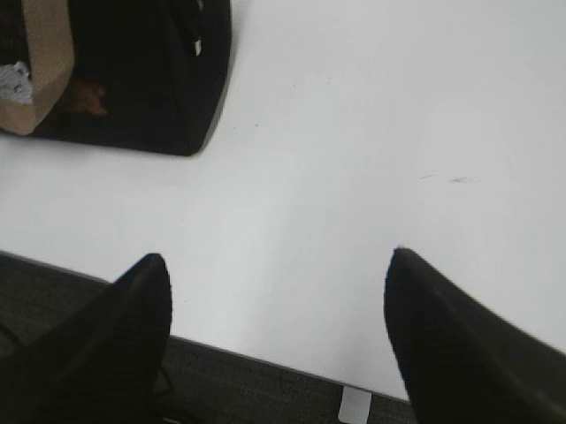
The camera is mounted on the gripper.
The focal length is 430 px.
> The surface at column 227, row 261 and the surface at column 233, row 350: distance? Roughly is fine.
6 cm
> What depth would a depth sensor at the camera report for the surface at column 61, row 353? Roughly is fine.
7 cm
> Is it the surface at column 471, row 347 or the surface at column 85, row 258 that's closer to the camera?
The surface at column 471, row 347
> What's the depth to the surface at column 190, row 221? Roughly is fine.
35 cm
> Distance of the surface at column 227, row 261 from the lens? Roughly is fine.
33 cm
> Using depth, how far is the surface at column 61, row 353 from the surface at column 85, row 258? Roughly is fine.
28 cm
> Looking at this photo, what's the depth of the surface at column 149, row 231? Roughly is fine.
34 cm
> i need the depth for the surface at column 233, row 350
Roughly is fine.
31 cm
